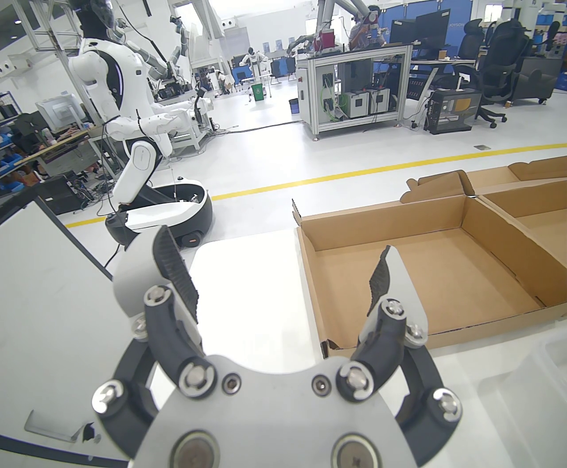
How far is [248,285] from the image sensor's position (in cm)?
39.4

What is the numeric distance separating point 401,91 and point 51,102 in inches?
208.33

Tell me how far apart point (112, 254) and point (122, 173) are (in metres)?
0.806

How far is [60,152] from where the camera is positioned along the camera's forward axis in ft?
9.310

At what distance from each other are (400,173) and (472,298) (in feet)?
6.487

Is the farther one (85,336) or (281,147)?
(281,147)

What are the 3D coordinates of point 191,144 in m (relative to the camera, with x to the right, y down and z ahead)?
(-1.400, -1.546, 3.489)

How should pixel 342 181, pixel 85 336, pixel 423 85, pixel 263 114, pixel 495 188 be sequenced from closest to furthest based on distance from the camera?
pixel 495 188 < pixel 85 336 < pixel 342 181 < pixel 423 85 < pixel 263 114

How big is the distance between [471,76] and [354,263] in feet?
12.906

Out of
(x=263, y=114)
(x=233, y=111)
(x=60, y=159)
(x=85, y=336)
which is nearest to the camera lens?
(x=85, y=336)

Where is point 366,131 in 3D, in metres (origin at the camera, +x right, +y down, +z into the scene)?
(1.246, -1.435, 2.832)

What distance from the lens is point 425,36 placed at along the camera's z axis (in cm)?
221.6

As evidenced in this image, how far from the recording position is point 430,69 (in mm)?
2588

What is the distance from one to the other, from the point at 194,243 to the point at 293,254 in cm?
131.4

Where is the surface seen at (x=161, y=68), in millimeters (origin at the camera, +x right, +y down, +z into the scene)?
(-1573, -2353, 2796)

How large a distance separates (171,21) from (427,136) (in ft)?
13.808

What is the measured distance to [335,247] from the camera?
16.29 inches

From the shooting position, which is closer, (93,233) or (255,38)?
(93,233)

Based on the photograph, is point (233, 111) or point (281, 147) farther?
point (233, 111)

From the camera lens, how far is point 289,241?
465mm

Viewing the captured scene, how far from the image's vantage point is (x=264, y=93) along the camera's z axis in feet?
17.189

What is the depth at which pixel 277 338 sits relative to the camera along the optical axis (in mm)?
313

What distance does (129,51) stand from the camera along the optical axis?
40.99 inches
